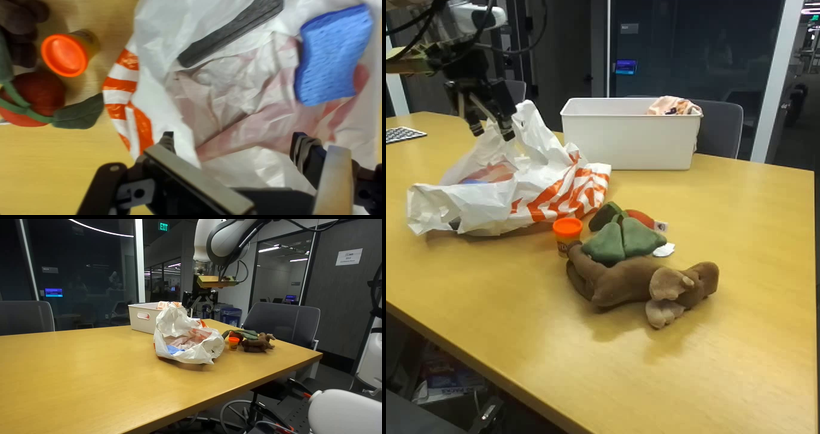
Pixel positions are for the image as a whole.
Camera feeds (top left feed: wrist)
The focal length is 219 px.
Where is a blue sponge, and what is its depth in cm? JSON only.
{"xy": [332, 57], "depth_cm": 26.8}
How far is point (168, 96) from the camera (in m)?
0.23
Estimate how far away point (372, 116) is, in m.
0.32
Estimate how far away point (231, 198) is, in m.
0.08
